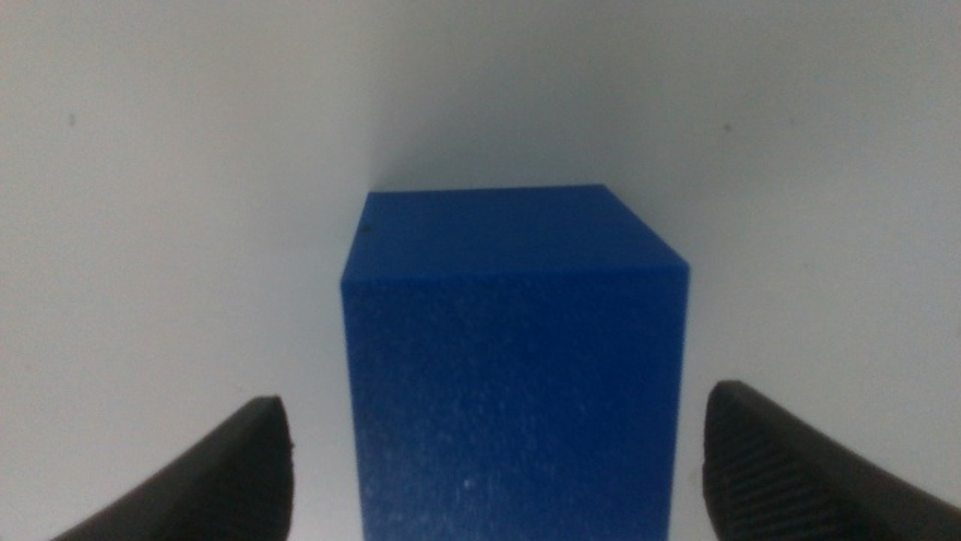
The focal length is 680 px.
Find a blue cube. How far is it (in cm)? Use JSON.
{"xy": [515, 286], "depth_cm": 11.1}
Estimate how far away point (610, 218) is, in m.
0.141
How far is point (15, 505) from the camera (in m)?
0.163
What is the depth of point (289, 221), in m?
0.151
